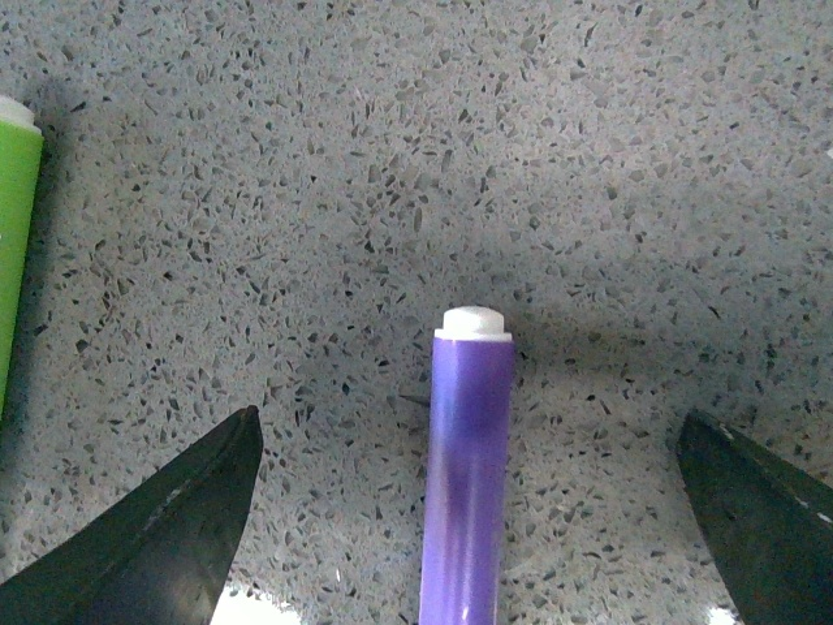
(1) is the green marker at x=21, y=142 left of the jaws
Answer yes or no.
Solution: yes
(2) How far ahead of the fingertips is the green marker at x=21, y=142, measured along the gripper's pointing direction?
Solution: 1.5in
